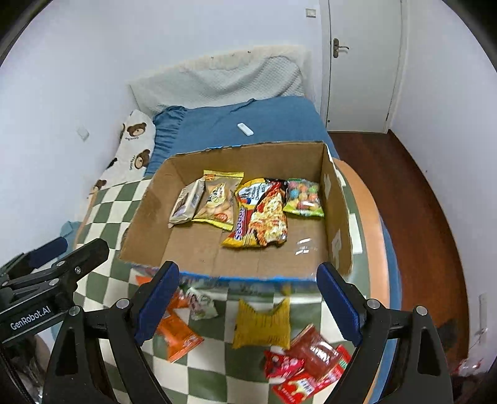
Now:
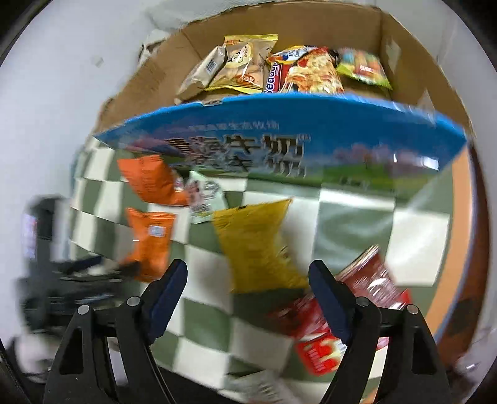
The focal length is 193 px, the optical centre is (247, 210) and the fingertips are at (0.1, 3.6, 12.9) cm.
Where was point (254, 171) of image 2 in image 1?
[232, 289]
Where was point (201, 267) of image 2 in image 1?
[200, 346]
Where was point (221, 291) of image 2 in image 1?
[216, 360]
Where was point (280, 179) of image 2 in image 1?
[248, 293]
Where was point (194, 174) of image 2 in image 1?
[192, 289]
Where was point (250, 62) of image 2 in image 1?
[224, 201]
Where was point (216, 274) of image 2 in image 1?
[211, 350]
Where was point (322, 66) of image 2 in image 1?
[273, 210]
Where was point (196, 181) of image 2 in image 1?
[194, 294]
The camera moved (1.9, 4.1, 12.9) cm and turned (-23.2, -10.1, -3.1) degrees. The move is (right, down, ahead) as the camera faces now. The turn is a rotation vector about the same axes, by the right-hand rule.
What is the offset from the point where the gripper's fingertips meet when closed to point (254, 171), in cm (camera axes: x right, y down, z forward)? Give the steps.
Match in image 1: (232, 289)
Lens distortion: too large to triangulate
Depth by eye ≈ 17.7 cm
Right of the camera = (x - centre x) · depth / focal length = (254 - 247) · 17.7 / 193 = 0.6 cm
Down from the camera = (y - centre y) · depth / focal length = (171 - 210) · 17.7 / 193 = -3.6 cm
From the fingertips = (right, down, depth) - fingertips = (0.6, -3.6, 17.7) - (0.1, 3.6, 12.9) = (0.5, -7.2, 4.8) cm
Would closing now pinch that exact spot? no
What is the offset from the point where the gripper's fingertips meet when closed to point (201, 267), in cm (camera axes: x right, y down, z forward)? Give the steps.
Match in image 1: (200, 346)
Lens distortion: too large to triangulate
Depth by eye ≈ 21.2 cm
Right of the camera ≈ -5.3 cm
Down from the camera ≈ 6.6 cm
From the fingertips = (right, down, depth) - fingertips = (-5.3, 6.6, 21.2) - (0.1, 3.6, 12.9) = (-5.4, 3.0, 8.3) cm
Would closing now pinch that exact spot? no
